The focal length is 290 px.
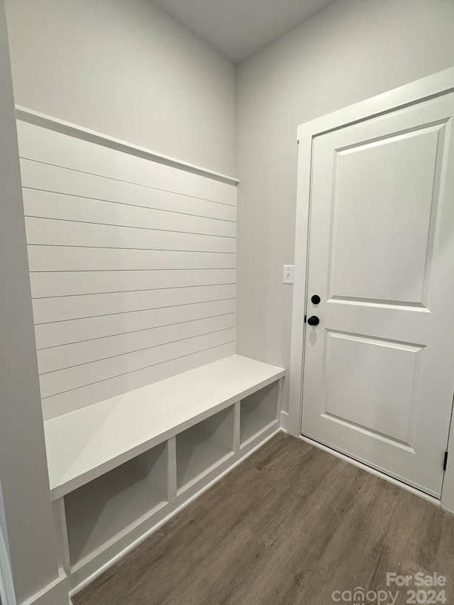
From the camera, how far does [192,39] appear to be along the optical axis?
72.7 inches

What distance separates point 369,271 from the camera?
1652 mm

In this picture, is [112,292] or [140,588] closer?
[140,588]

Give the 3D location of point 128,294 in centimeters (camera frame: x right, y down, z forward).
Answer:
(-59, -5, 171)

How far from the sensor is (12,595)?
3.13ft

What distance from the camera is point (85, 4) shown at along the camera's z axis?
1388 mm

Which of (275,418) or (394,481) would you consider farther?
(275,418)

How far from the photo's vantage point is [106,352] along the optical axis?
1641 millimetres

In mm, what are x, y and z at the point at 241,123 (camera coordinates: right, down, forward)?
(107, -1370, 2168)

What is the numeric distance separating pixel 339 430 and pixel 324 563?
783 millimetres

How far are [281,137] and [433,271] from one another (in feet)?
4.19

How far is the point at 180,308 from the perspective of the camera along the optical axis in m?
2.00

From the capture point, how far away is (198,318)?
2.12 metres

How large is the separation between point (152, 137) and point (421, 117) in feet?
4.77

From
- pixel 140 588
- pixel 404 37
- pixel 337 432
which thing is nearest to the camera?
pixel 140 588

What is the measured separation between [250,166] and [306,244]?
2.57 ft

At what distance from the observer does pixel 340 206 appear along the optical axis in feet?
5.64

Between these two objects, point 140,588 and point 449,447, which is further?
point 449,447

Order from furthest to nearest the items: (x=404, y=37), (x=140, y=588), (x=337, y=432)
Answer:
(x=337, y=432)
(x=404, y=37)
(x=140, y=588)

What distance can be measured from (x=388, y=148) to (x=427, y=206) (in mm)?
377

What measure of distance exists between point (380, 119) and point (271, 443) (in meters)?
2.09

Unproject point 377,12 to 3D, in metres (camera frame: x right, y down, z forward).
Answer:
(0.79, -1.53, 1.49)

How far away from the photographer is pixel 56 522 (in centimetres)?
106
